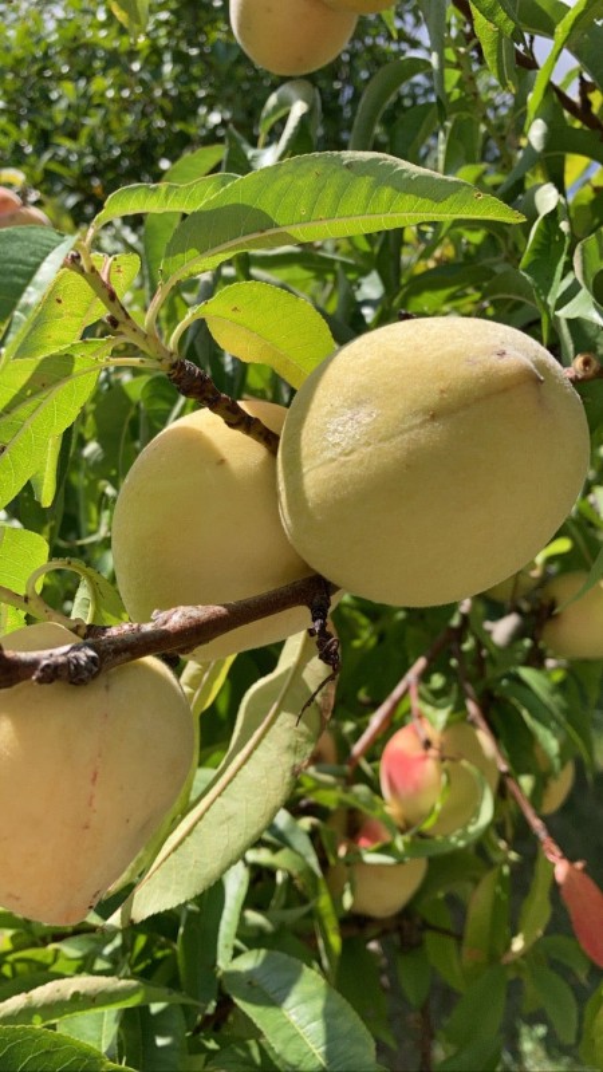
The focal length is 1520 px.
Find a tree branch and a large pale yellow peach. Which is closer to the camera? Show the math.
Tree branch: pixel (164, 354), depth ≈ 38.4 cm
Large pale yellow peach: pixel (429, 458), depth ≈ 34.4 cm
Depths: 34.4 < 38.4
Answer: large pale yellow peach
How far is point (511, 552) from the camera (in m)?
0.355
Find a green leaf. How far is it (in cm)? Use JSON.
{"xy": [320, 207], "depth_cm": 35.9}
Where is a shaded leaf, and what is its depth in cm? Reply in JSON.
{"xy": [237, 781], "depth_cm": 44.7}
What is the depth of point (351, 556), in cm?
35.5
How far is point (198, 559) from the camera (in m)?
0.380
